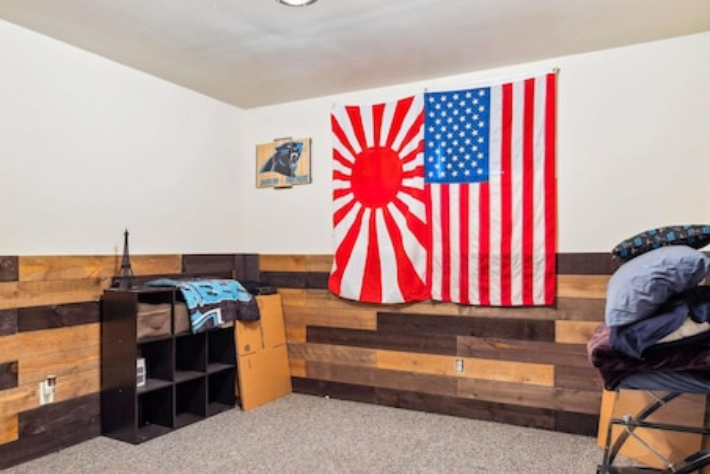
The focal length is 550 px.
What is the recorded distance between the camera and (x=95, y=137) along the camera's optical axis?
366cm

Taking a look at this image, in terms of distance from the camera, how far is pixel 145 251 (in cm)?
402

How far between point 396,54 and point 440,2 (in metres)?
0.78

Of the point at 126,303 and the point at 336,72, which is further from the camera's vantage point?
the point at 336,72

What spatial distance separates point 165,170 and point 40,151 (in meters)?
1.05

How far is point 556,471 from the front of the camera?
3.13m

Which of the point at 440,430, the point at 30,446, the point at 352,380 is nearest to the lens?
the point at 30,446

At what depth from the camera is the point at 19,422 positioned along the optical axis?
10.1 feet

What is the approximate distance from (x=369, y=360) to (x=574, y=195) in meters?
1.97

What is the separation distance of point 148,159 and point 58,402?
182 centimetres

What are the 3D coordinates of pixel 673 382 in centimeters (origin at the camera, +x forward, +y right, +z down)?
(222, 122, 56)

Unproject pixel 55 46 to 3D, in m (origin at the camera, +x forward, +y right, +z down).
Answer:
(3.40, -1.89, -1.20)

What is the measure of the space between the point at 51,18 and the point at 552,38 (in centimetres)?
298

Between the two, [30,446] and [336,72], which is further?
[336,72]

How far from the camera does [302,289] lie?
15.9ft

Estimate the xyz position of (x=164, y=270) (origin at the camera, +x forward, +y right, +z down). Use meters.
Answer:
(4.16, -1.47, 0.26)

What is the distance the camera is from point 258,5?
299 centimetres

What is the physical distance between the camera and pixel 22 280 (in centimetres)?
314

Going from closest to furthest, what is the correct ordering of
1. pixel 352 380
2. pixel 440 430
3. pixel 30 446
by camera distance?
pixel 30 446 < pixel 440 430 < pixel 352 380

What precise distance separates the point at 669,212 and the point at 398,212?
1813mm

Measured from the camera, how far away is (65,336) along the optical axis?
133 inches

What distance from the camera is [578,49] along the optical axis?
3.78 meters

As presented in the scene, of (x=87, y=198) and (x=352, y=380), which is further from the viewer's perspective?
(x=352, y=380)
